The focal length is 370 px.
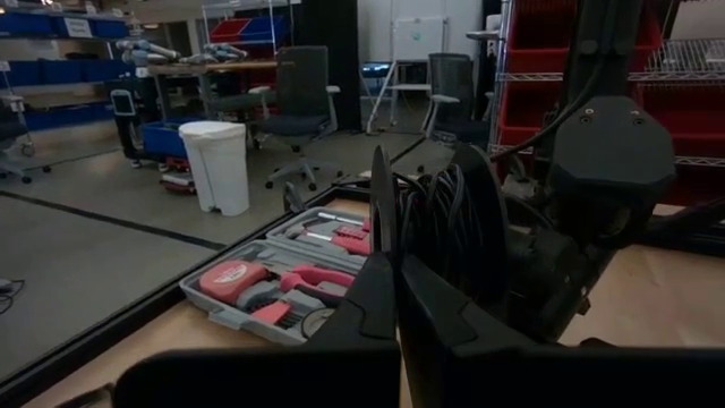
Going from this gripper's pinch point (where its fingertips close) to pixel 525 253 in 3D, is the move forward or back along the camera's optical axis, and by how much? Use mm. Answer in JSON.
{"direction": "forward", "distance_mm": 99}

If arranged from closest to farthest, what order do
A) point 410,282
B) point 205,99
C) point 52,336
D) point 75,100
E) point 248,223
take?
point 410,282, point 52,336, point 248,223, point 205,99, point 75,100

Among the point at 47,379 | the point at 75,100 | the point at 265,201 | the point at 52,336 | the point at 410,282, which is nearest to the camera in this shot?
the point at 410,282

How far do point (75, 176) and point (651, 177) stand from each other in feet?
14.406

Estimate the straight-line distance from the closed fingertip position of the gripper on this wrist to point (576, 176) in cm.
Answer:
15.1

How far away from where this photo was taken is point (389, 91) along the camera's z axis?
5.001 m

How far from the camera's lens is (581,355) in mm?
36

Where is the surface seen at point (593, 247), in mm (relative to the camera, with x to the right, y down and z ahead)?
(155, 27, 246)

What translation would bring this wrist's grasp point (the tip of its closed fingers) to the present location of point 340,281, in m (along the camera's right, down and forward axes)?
(-0.036, 0.061, 0.283)

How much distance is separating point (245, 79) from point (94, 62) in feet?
7.676

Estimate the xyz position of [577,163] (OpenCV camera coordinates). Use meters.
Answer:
(0.123, -0.025, 0.211)

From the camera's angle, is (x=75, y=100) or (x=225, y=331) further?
(x=75, y=100)

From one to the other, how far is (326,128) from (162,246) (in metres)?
1.548

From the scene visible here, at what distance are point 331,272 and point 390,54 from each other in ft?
15.220

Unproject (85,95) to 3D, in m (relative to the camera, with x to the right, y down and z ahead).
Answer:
(-3.454, -1.376, 4.485)

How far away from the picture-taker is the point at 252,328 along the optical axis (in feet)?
1.083

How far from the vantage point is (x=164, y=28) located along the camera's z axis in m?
5.048

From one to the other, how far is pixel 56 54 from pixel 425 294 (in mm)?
5910

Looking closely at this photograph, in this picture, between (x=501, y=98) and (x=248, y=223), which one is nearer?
(x=501, y=98)

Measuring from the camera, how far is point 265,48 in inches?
178.69

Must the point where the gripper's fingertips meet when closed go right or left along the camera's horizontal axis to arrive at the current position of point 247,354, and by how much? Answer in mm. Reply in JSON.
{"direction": "left", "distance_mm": 22}

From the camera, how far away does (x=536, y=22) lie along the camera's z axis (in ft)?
5.188

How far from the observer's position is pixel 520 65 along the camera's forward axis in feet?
5.177

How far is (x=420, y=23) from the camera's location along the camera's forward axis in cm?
428.3

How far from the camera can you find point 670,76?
61.89 inches

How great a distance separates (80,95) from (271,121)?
3.096m

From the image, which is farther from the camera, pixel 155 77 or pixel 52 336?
pixel 155 77
